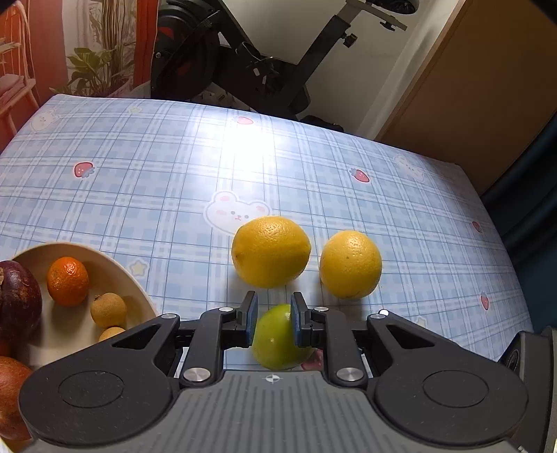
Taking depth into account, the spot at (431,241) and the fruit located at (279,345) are 10.9 in apart.
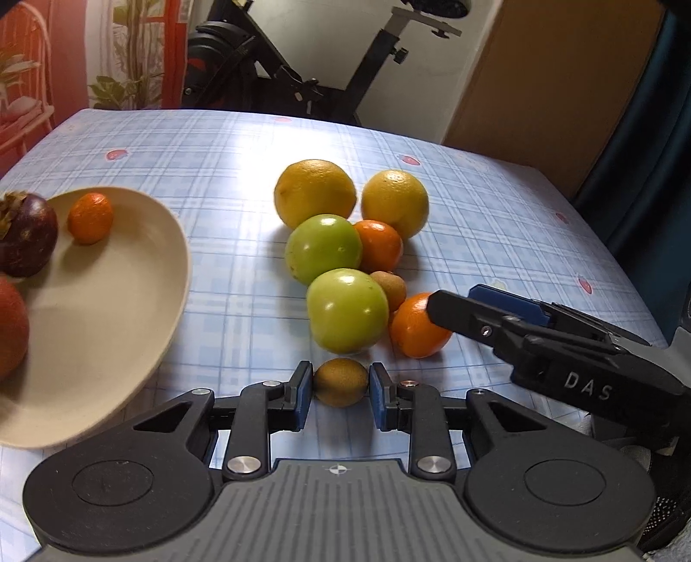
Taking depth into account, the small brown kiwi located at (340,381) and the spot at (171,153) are 11.7 in apart.
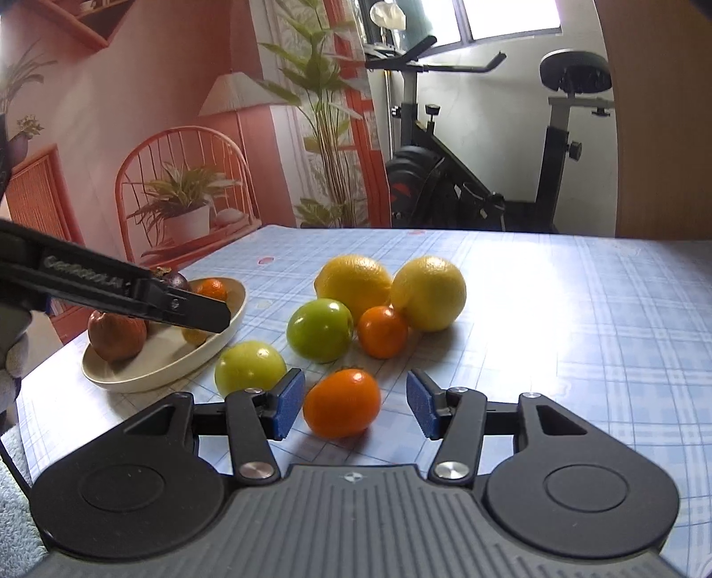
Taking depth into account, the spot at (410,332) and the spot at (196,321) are 6.3 in apart.
